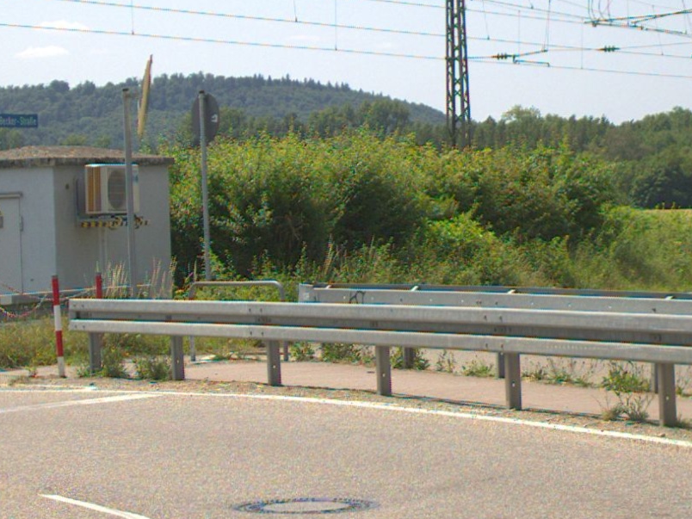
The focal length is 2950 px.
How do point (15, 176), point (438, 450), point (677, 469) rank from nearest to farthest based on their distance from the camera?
point (677, 469)
point (438, 450)
point (15, 176)

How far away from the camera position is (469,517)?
48.4 ft

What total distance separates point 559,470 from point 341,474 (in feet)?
4.13

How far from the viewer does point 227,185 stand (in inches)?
1602

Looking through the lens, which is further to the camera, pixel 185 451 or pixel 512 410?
pixel 512 410

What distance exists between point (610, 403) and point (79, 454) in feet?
14.5

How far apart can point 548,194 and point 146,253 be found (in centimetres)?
1148

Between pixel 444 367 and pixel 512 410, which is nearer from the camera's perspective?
pixel 512 410

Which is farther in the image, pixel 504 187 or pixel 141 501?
pixel 504 187

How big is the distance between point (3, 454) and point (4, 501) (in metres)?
3.25

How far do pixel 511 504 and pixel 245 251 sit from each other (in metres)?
25.6

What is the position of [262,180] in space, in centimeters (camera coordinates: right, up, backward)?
(-114, 107, -4026)

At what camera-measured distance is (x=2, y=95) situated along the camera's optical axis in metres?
31.3

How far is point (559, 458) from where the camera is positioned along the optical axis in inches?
689

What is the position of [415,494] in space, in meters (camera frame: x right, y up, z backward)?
(0.37, -1.25, -15.85)

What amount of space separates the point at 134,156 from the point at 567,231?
13506mm

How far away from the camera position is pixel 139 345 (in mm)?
31311

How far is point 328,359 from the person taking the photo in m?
28.3

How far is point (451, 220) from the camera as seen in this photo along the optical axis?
43.7 meters

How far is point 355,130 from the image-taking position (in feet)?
144

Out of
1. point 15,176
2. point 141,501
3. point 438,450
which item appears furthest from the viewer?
point 15,176

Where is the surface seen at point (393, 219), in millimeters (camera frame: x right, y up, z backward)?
(680, 565, -42033)

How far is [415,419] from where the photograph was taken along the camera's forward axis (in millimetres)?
20425
